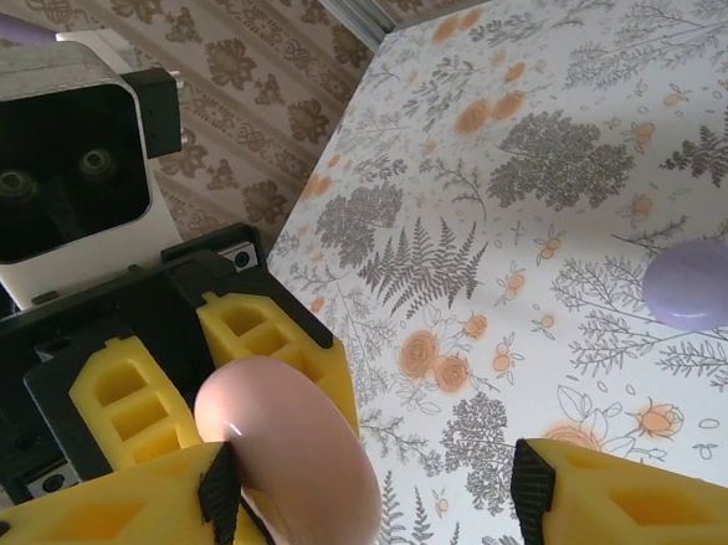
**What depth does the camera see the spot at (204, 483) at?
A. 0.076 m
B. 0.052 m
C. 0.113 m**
A. 0.076 m

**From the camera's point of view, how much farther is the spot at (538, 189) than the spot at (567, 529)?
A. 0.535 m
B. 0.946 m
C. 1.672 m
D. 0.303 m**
D. 0.303 m

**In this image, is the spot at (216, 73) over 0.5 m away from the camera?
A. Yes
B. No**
A. Yes

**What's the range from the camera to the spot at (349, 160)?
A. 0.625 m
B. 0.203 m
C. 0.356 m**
A. 0.625 m

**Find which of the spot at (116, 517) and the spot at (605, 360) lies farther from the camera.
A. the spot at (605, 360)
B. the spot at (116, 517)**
A. the spot at (605, 360)

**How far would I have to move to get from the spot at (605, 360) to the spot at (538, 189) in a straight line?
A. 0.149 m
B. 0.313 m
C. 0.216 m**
A. 0.149 m

